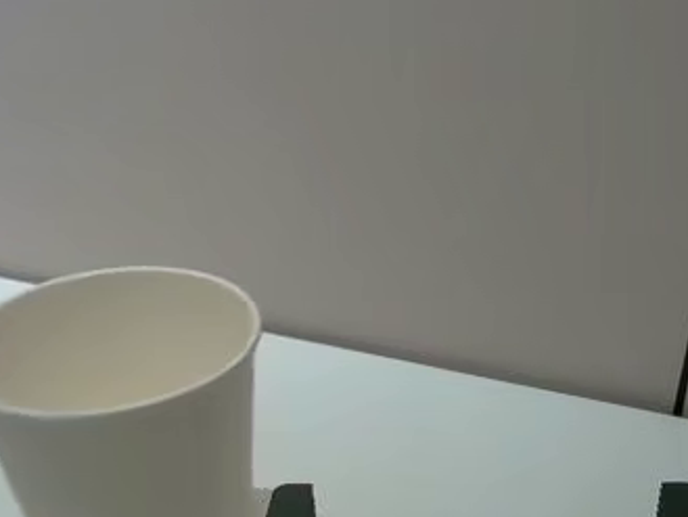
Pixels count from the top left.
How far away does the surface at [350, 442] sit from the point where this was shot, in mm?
382 millimetres.

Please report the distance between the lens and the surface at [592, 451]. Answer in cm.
36.8 centimetres.

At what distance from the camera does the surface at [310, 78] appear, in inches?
16.0 inches.

